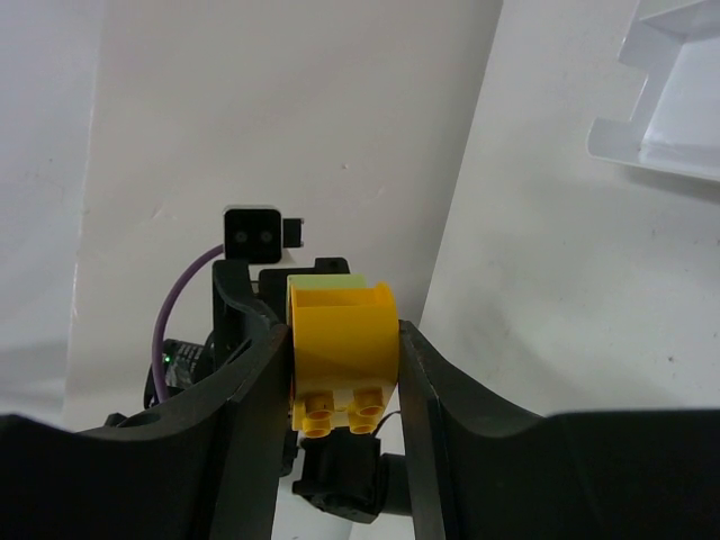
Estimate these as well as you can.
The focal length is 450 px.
[INFO] viewer distance to the orange-yellow brick at pixel 343,343: 12.7 centimetres
[INFO] pixel 321,59 camera depth: 66.2 centimetres
[INFO] measured depth of pixel 142,317: 73.2 centimetres
